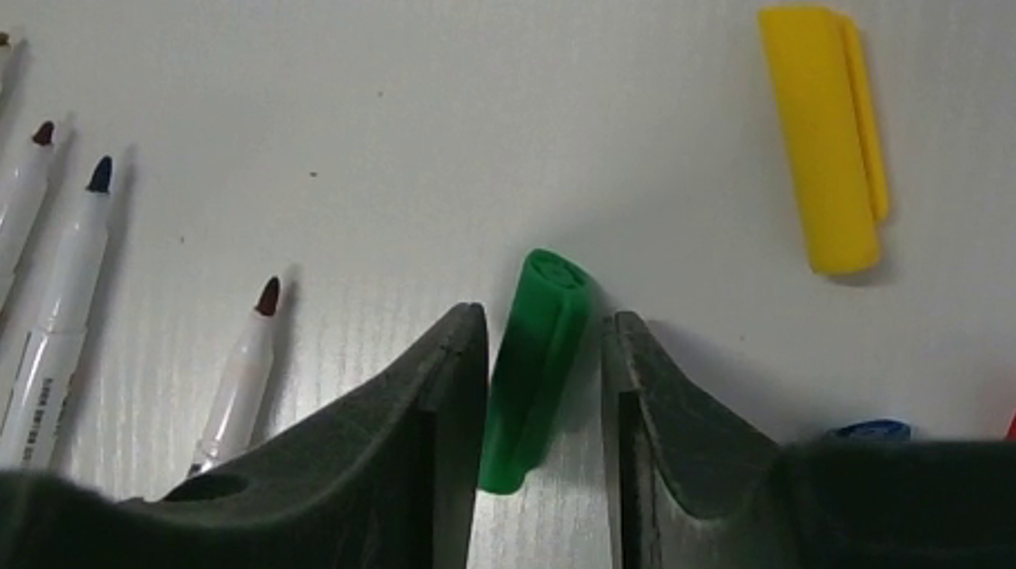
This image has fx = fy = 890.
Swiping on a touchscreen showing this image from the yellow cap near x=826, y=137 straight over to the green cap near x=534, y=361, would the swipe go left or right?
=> Left
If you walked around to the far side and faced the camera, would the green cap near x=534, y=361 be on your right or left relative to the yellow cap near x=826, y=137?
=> Right
